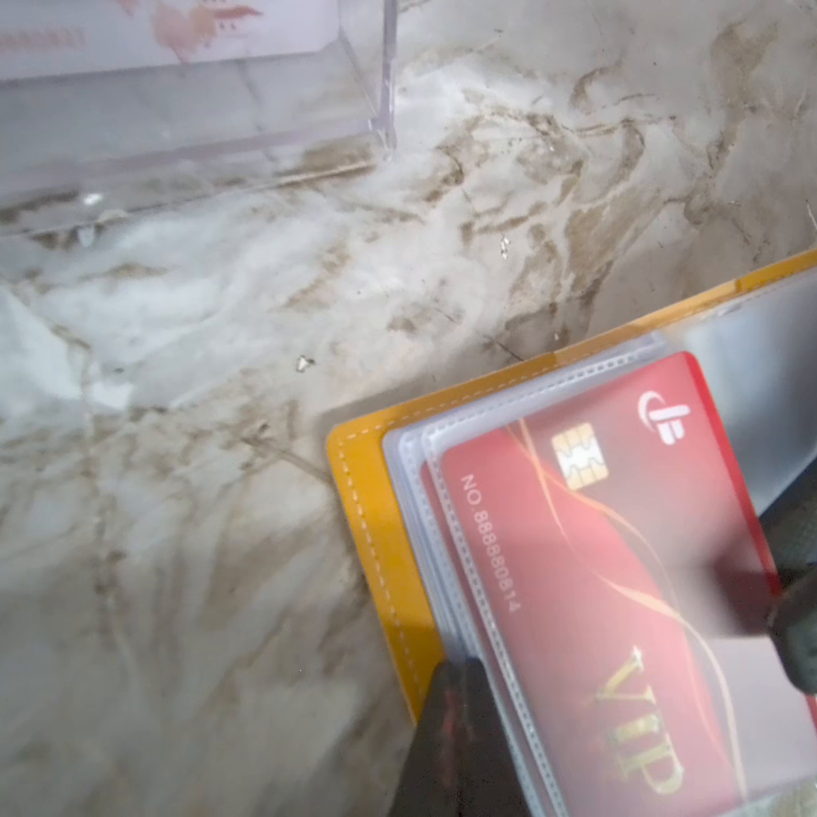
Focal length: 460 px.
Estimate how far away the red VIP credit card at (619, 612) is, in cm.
9.0
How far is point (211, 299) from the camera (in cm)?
10.0
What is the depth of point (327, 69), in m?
0.117
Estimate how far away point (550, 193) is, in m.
0.139
